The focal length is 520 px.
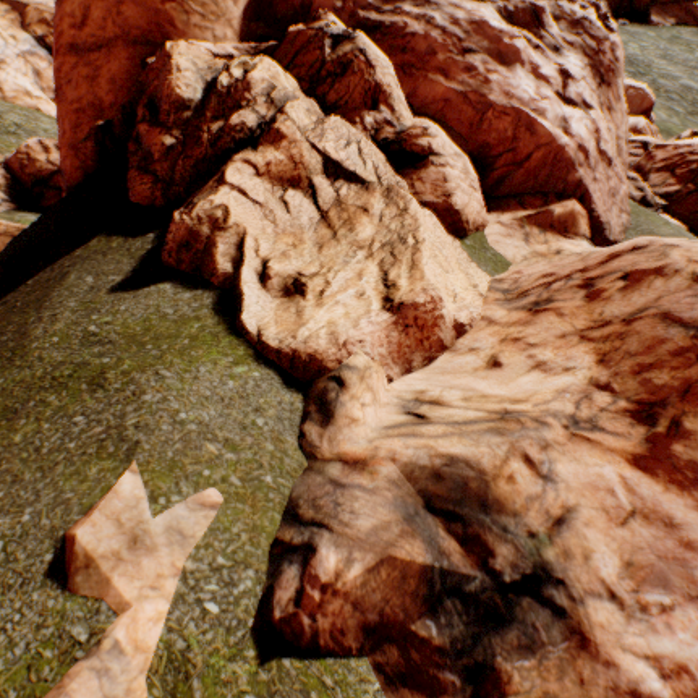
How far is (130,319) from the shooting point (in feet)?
18.2

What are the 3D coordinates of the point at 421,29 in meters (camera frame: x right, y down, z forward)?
(1.44, -6.30, 9.73)

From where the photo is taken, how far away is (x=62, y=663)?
3.01 m

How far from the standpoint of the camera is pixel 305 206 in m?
7.13

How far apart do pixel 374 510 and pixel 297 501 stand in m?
0.59

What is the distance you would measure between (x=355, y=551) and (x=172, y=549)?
1180 millimetres

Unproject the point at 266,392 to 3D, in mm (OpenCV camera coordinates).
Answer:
(-740, 377, 4734)

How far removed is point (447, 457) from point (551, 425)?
1.06m

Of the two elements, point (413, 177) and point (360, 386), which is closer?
point (360, 386)

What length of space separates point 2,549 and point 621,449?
4.67 meters

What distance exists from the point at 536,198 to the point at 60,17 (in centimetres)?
940

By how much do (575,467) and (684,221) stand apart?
11969 mm

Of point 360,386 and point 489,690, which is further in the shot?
point 360,386

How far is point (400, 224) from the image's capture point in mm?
6971

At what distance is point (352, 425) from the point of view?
4658 millimetres

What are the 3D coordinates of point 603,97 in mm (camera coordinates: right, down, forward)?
(5545, -5487, 10779)

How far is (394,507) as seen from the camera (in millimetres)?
3857

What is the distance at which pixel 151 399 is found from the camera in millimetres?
4381

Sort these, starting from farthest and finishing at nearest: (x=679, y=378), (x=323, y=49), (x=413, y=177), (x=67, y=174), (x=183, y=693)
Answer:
(x=67, y=174)
(x=323, y=49)
(x=413, y=177)
(x=679, y=378)
(x=183, y=693)

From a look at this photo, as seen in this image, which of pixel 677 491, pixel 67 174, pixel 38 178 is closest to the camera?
pixel 677 491

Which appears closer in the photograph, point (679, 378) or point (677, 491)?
point (677, 491)

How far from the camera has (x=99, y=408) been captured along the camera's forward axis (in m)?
4.41

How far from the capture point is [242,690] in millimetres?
3018
